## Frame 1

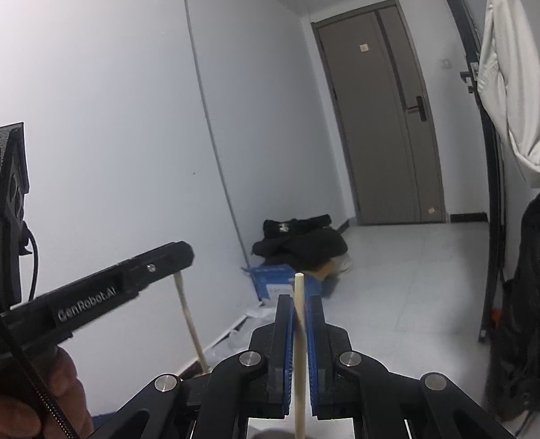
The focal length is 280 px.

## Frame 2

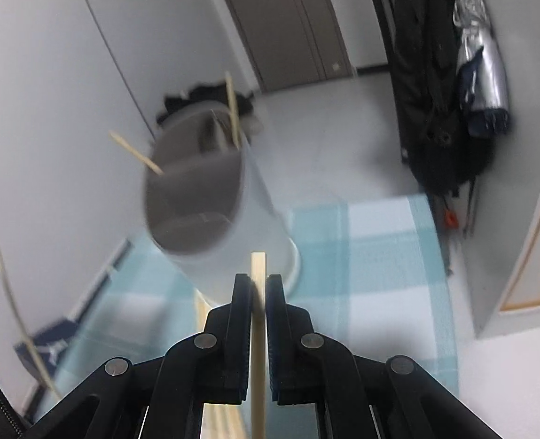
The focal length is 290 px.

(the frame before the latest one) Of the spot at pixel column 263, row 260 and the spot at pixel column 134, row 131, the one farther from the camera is the spot at pixel column 263, row 260.
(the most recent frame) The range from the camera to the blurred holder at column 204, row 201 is 0.27 meters.
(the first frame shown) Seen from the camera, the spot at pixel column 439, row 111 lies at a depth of 1.77 meters.
